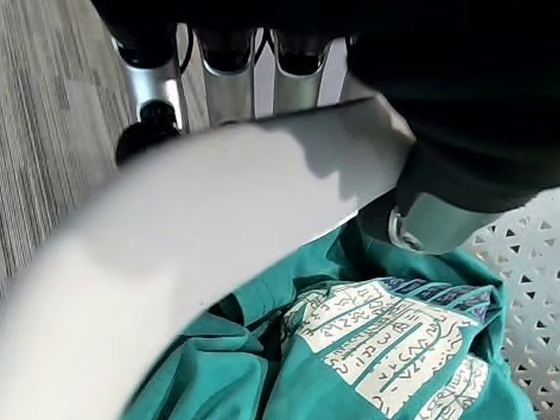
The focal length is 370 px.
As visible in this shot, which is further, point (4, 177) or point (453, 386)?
point (4, 177)

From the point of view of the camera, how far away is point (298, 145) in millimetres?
75

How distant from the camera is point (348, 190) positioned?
8.5 cm

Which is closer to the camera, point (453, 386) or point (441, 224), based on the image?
point (441, 224)

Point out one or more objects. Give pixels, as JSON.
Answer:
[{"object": "teal garment", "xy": [373, 401]}]

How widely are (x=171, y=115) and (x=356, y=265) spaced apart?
0.517 ft

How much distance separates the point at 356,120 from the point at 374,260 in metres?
0.17

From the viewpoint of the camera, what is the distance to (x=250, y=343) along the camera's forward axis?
0.18 meters

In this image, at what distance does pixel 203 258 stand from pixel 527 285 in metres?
0.24

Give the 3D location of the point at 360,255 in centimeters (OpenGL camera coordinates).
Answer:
(5.3, -3.0, -23.9)

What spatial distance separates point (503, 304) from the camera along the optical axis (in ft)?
0.69

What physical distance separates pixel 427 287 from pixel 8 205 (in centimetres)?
73.2

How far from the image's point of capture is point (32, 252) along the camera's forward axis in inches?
26.15

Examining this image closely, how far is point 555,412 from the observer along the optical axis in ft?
0.75

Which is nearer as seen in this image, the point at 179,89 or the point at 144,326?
the point at 144,326

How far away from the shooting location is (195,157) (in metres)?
0.06

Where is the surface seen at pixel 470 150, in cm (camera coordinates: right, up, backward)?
(3.4, 1.1, -6.6)

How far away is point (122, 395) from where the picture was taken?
62 millimetres
